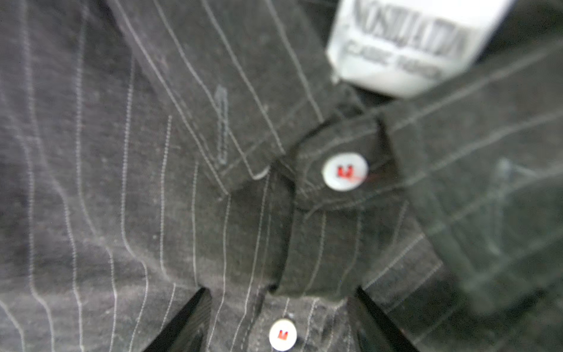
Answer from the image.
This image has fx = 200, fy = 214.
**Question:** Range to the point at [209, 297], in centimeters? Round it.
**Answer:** 9 cm

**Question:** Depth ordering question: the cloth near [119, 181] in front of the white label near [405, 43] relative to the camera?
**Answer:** No

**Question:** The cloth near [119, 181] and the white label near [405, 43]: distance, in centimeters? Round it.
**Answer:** 11 cm

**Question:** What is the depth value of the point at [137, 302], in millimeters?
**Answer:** 107 mm

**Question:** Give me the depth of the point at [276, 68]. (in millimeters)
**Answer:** 62 mm

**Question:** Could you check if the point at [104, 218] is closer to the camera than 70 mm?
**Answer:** No

